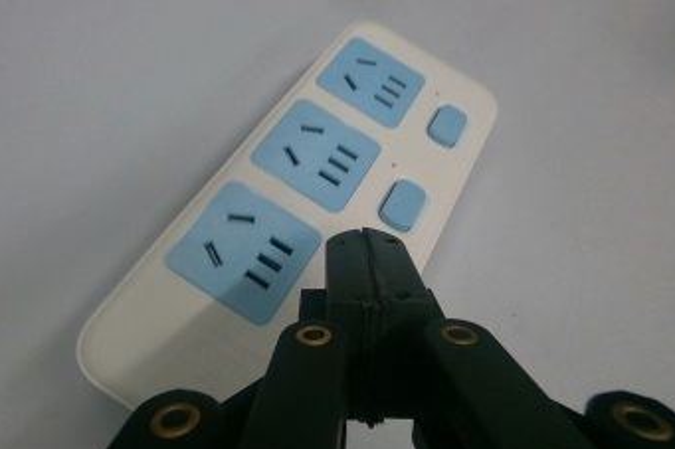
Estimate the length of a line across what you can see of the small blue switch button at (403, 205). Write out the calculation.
Physical size ≈ 1.2 cm
Edge pixels: (386, 197), (418, 213)
Apparent size = √((418 − 386)² + (213 − 197)²) = 36 px
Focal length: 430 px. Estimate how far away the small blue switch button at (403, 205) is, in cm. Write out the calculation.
Depth = focal length × physical size / apparent size = 430 × 1.2 / 36 = 14.3 cm
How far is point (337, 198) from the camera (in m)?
0.138
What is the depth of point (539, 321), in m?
0.167
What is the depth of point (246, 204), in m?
0.130
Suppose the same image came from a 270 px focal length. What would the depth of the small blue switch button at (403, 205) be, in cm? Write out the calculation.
Depth = focal length × physical size / apparent size = 270 × 1.2 / 36 = 9.0 cm
